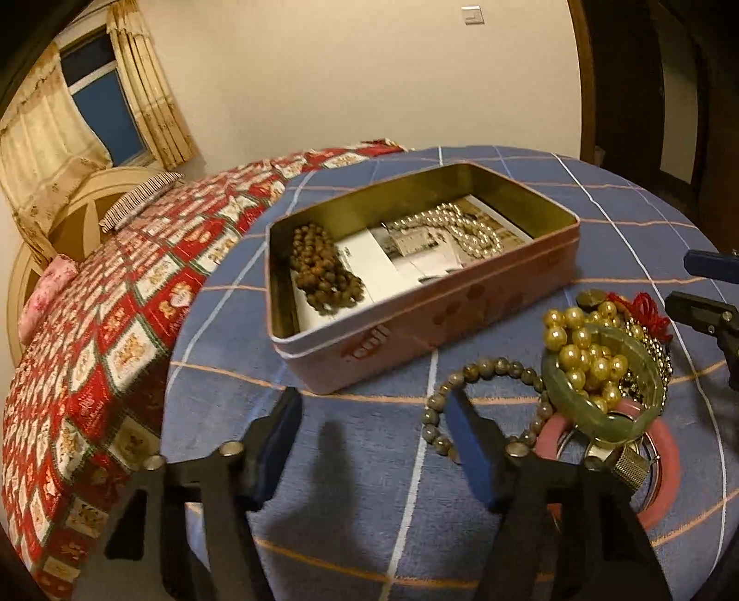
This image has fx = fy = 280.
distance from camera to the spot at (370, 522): 9.7 centimetres
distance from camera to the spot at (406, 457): 11.9 centimetres
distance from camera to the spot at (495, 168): 32.1 centimetres
